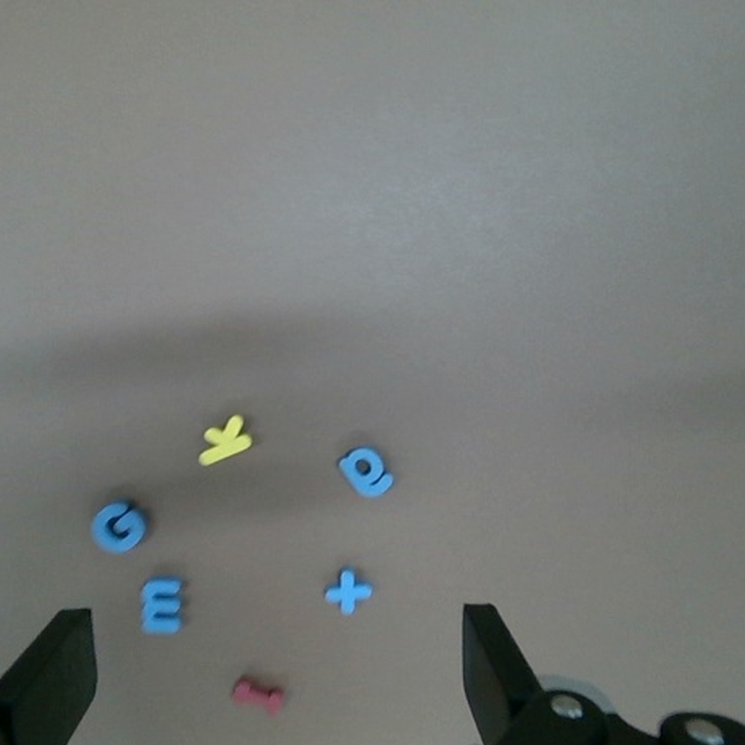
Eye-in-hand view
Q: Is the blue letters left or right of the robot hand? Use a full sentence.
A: From the hand's current position, the blue letters is to the left.
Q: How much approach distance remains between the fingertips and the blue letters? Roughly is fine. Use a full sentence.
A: Counting only the direction the gripper points, the blue letters is ahead of the jaw tips by 24 cm.
